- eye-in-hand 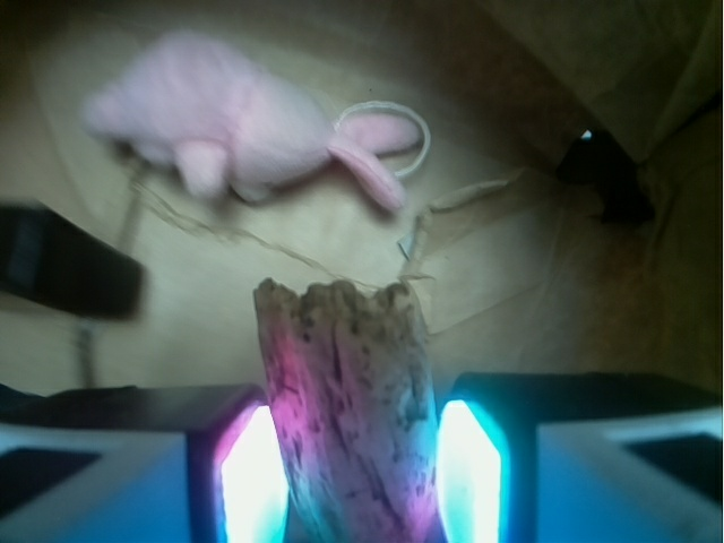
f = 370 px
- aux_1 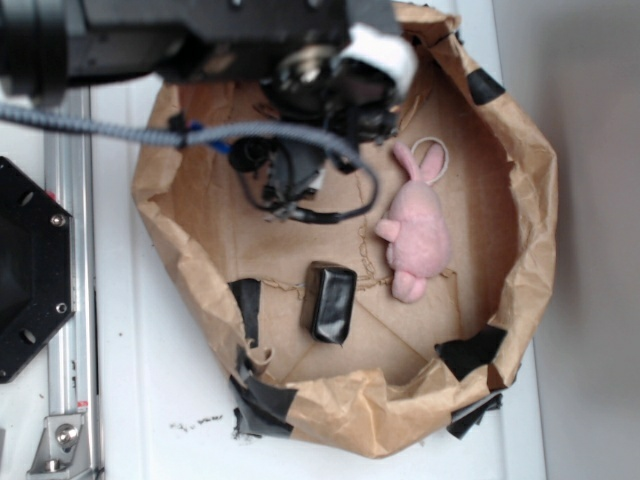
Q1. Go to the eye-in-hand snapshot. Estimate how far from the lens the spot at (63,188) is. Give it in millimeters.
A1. approximately 131 mm

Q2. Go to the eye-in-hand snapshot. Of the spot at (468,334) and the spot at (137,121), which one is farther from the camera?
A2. the spot at (468,334)

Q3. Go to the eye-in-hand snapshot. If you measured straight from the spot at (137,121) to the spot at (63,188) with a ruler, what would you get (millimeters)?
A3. approximately 54 mm

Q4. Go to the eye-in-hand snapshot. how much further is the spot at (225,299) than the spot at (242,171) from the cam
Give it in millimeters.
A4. approximately 26 mm

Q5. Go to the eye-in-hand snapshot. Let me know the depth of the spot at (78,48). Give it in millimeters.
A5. approximately 130 mm

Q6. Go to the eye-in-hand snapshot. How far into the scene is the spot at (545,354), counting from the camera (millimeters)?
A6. approximately 139 mm

